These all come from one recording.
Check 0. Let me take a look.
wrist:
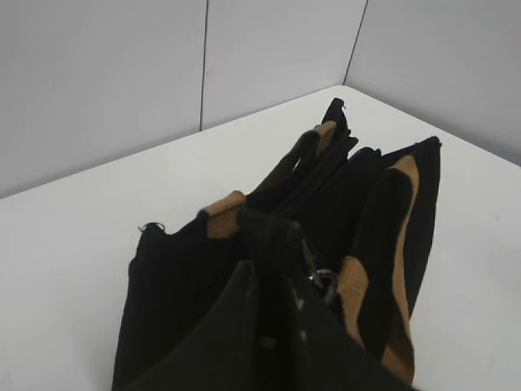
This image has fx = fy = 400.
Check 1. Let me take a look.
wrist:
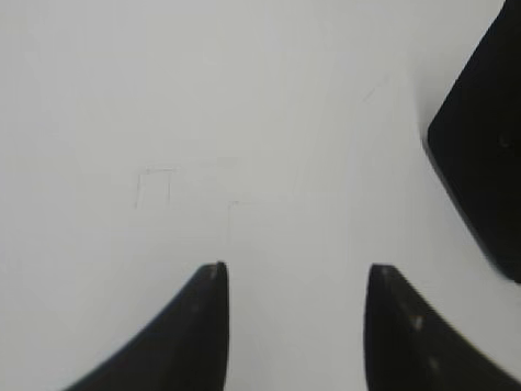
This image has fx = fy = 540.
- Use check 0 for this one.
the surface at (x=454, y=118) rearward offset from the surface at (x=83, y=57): 0.348 m
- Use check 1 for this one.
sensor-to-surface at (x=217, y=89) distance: 0.526 m
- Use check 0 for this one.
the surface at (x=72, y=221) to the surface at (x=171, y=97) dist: 0.226 m
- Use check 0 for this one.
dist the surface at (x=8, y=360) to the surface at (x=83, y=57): 0.312 m
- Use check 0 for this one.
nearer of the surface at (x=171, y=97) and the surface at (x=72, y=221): the surface at (x=72, y=221)
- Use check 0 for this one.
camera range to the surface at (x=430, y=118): 0.838 m
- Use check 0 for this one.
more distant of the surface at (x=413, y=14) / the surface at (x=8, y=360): the surface at (x=413, y=14)
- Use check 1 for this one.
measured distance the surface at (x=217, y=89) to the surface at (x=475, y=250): 0.278 m
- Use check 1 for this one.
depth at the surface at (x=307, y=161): 0.467 m
